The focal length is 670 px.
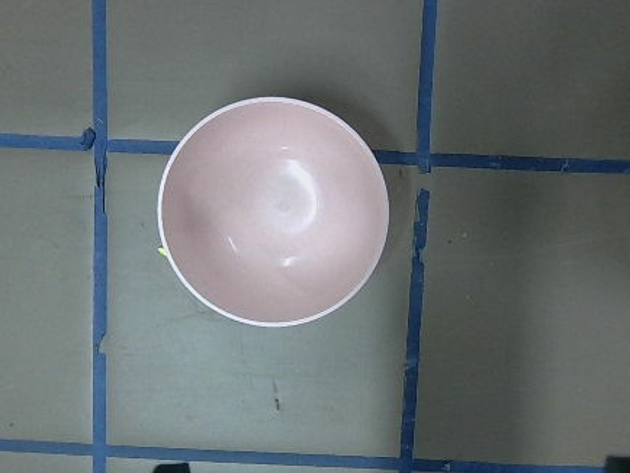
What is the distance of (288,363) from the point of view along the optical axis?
520mm

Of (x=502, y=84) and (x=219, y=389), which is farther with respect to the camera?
(x=219, y=389)

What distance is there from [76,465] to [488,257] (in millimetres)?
361

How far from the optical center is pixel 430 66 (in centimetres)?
48.4

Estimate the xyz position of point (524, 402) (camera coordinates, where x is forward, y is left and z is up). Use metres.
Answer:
(0.515, -0.163, -0.129)

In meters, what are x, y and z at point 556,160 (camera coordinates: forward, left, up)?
(0.488, -0.178, 0.056)

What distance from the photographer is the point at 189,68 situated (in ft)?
1.617

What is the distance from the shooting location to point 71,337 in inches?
20.67

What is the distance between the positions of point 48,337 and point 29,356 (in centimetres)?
2.2

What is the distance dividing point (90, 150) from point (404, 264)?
24.8 centimetres

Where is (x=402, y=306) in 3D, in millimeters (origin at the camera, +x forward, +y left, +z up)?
(509, -67, -54)

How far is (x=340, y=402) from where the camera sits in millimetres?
522

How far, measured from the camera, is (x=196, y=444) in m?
0.532

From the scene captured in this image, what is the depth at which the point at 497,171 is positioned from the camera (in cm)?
49.2

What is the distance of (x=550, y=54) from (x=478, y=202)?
0.118m

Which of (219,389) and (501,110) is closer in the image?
(501,110)

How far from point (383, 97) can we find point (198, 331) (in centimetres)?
22.6

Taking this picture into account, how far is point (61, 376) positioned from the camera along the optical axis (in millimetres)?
530

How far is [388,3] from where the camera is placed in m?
0.479

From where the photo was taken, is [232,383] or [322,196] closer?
[322,196]

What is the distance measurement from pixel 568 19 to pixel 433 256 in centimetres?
19.6
